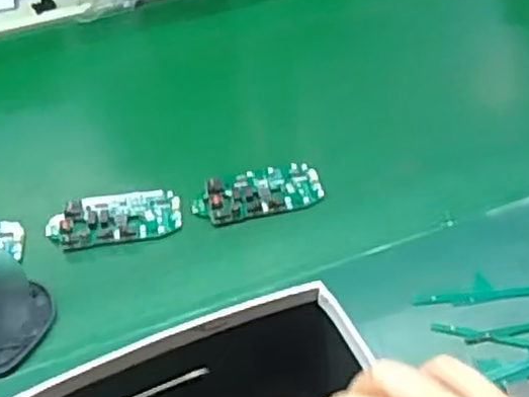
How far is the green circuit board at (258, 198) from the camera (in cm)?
54.4
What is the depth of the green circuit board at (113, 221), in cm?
53.2
